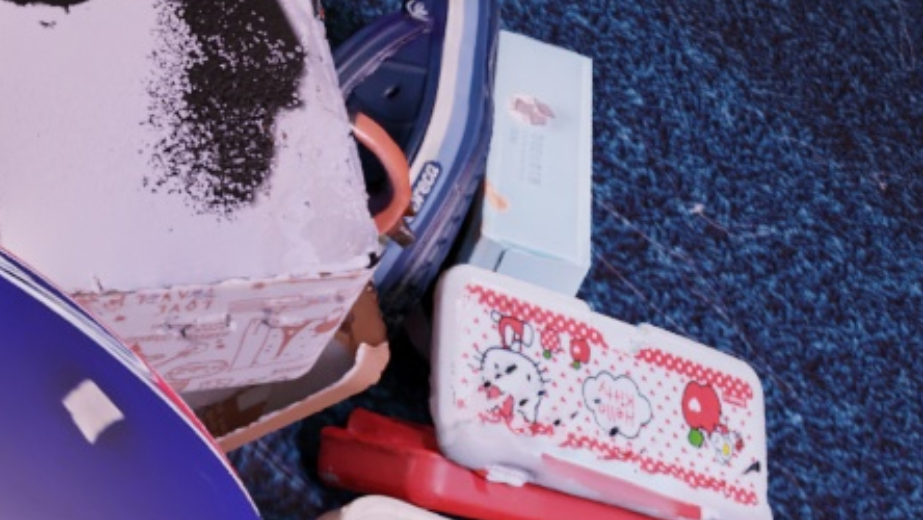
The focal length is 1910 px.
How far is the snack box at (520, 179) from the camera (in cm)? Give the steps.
Endpoints: (563, 48), (522, 280)
Physical size: about 11.0 cm
Apparent size = sqrt((563 - 522)^2 + (280 - 48)^2) = 236 px
Depth = focal length * physical size / apparent size = 1910 * 11.0 / 236 = 89.0 cm
